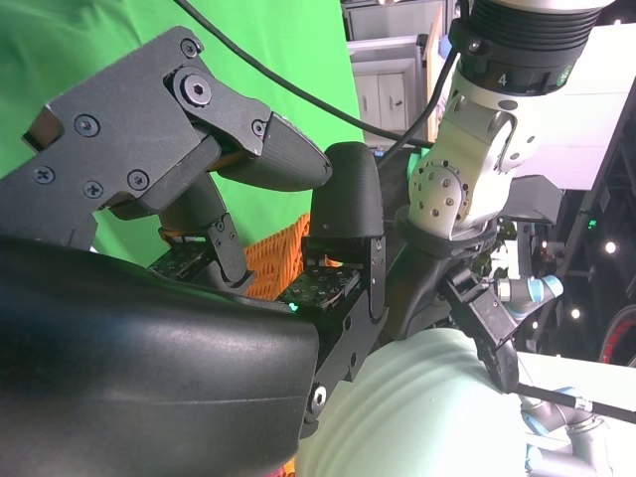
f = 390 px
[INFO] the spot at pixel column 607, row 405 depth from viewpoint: 29.4 in
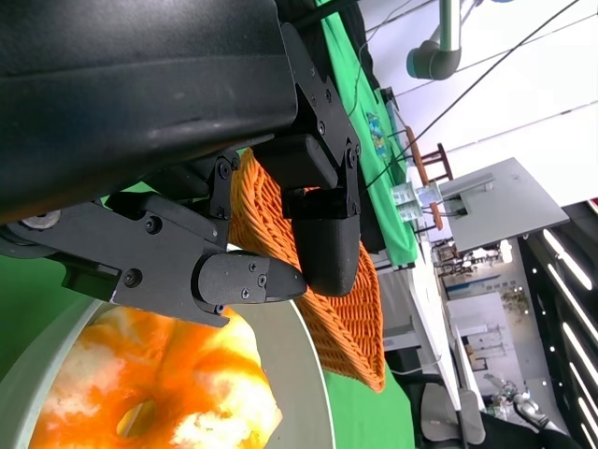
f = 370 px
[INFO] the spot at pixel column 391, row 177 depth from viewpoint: 41.5 in
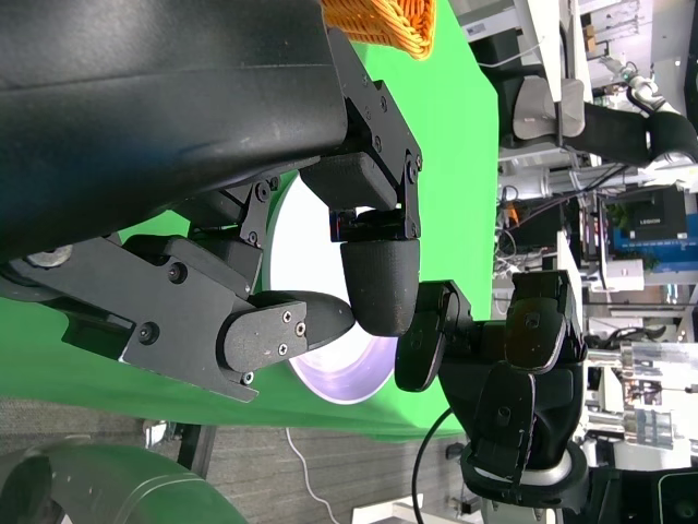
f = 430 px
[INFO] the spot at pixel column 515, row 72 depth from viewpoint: 65.7 in
